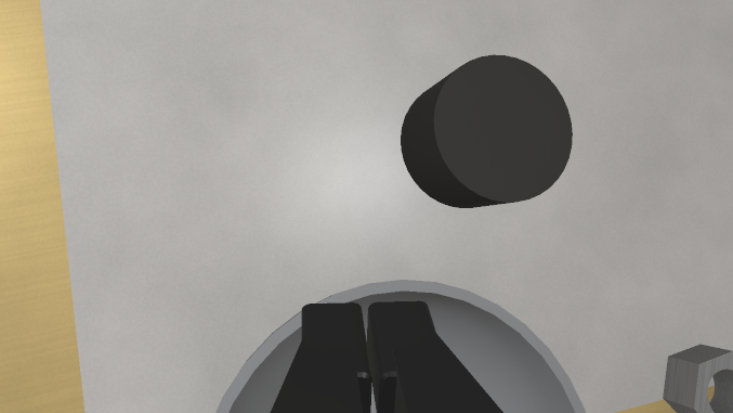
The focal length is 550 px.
which direction should the robot hand go, and how much, to face the nut located at <696, 375> straight on Answer: Right 4.9 in / down 3.1 in.
In a straight line, how far is the point at <701, 317> from the fingertips? Answer: Roughly 7.0 in.
Which way, and how far, should the hand shift sideways to be centered on the cap located at <487, 134>? Answer: Right 1.8 in.
Fingertips to the point at <338, 227>: how far? Answer: Roughly 3.5 in.
Give the lateral move that would center the gripper on the point at <122, 295>. Answer: Left 2.6 in.
Forward gap along the approach axis between gripper tips and the nut located at <696, 375>? Answer: Roughly 2.3 in.
